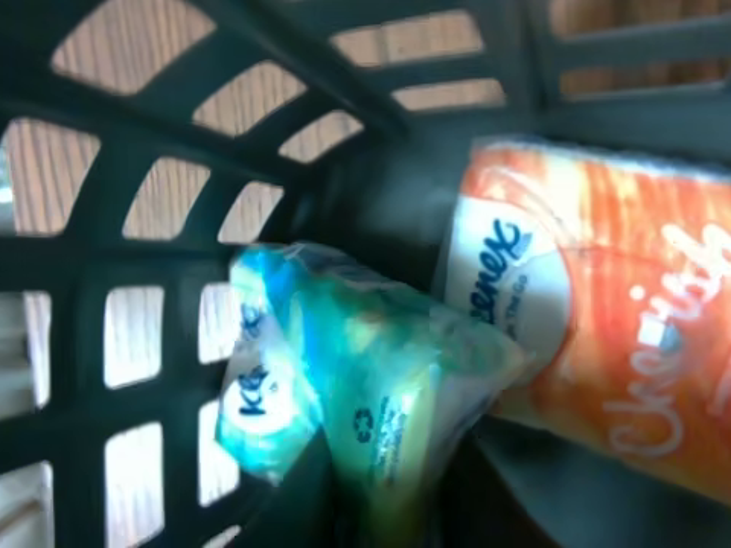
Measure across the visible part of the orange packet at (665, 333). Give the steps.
Actual size ≈ 5.0 cm
Endpoints: (643, 469), (693, 171)
Apparent size = √((693 - 643)² + (469 - 171)²) = 302 px
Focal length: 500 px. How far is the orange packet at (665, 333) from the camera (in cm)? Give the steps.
Depth = focal length × actual size / apparent size = 500 × 5.0 / 302 = 8.3 cm
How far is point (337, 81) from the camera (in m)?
0.082
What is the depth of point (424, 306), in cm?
8.5
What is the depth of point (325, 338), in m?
0.083
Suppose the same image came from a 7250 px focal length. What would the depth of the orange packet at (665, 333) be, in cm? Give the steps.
Depth = focal length × actual size / apparent size = 7250 × 5.0 / 302 = 120.0 cm
